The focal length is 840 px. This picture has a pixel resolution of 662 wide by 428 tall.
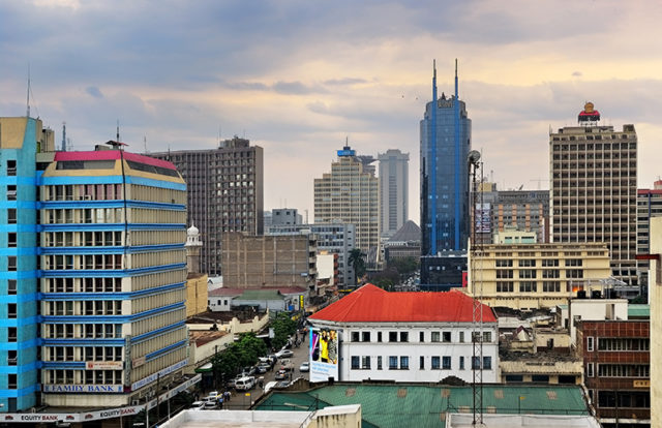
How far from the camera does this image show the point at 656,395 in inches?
1909

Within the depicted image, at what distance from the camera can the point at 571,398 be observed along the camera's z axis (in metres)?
67.8

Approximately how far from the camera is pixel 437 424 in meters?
63.3

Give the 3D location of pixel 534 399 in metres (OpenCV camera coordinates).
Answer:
(16.35, 14.93, 67.50)

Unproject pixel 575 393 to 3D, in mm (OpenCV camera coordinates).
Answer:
(20110, 14753, 69000)

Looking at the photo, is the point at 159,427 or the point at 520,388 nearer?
the point at 159,427

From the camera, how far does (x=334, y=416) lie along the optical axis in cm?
4894

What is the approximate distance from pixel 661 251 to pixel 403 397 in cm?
2830

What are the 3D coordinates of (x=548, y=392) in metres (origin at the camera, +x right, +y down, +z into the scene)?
(18.06, 14.80, 69.62)

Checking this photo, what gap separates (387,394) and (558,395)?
45.9 ft

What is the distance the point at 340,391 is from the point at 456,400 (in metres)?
9.53

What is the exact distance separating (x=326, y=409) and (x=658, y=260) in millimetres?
20814

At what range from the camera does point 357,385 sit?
71.2 m

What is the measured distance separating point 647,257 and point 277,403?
30323 mm

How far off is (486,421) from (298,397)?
20.5 m

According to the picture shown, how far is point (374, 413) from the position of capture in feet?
214

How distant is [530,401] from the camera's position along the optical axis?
220ft

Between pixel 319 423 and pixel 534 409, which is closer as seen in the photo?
pixel 319 423

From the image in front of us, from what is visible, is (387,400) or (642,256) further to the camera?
(387,400)

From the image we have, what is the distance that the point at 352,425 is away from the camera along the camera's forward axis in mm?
49906

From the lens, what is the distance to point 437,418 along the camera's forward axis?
64.3 meters
